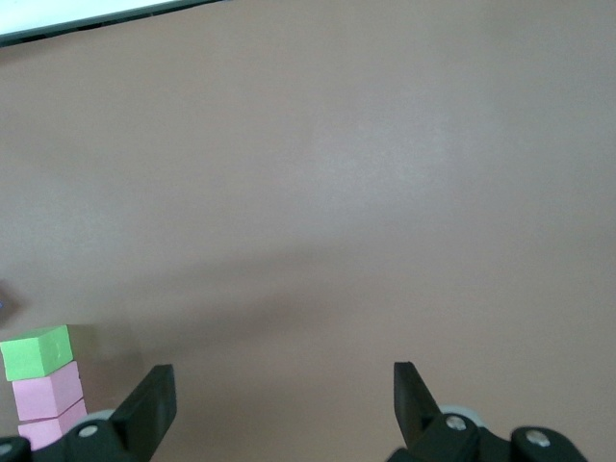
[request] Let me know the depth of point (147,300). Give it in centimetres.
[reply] 59.6
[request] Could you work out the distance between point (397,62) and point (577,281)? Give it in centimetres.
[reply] 42.8
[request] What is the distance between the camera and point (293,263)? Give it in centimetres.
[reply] 58.1
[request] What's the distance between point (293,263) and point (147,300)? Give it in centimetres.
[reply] 24.3
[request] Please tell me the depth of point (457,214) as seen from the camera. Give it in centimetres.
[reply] 56.2
